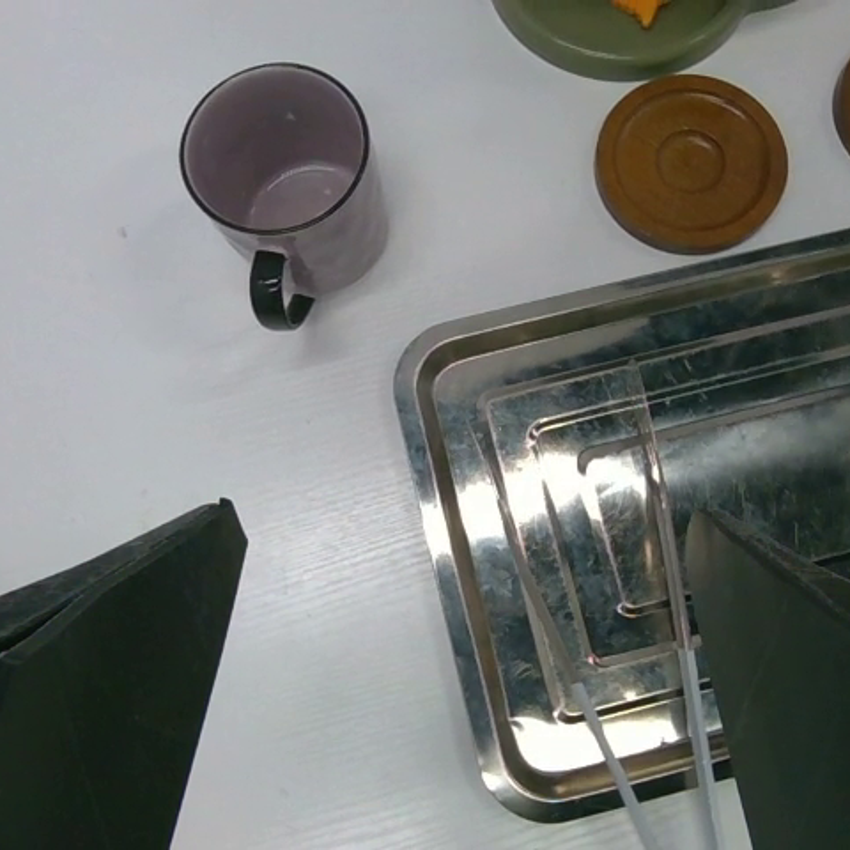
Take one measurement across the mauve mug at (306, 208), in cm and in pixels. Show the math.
Real span ≈ 11.4 cm
Edge pixels: (234, 75), (348, 286)
Span in pixels = sqrt((348 - 234)^2 + (286 - 75)^2) = 240 px
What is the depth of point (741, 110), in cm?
44.1
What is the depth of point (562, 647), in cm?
38.6
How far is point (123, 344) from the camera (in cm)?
42.6
